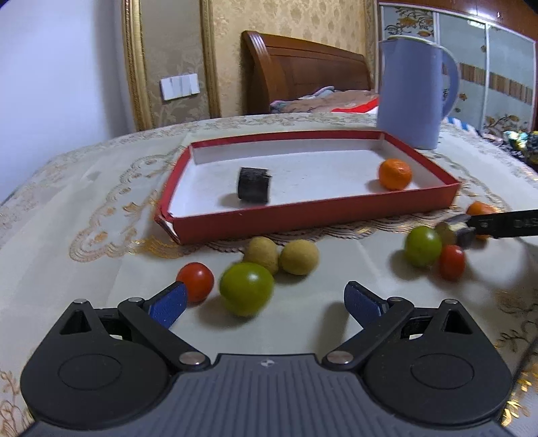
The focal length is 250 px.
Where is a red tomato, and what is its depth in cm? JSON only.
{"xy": [196, 281], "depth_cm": 15.4}
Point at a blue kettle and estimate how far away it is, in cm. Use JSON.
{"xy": [414, 91], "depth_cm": 37.4}
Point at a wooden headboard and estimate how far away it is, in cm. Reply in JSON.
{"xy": [303, 71], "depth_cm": 133.6}
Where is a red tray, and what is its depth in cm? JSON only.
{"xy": [303, 212], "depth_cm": 20.6}
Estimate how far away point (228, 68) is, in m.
1.040
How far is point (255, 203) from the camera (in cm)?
26.1
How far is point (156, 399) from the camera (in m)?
0.042
